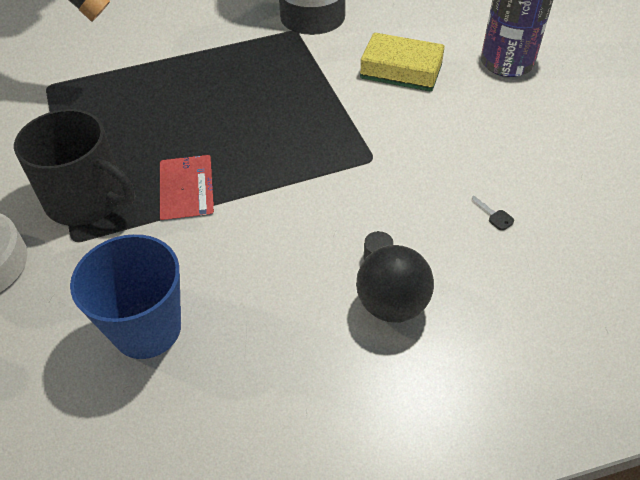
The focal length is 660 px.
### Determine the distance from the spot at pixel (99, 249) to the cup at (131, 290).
0.058 metres

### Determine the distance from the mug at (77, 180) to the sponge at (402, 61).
0.392 metres

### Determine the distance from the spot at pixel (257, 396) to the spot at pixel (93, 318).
0.144 metres

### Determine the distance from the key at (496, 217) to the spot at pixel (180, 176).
0.328 metres

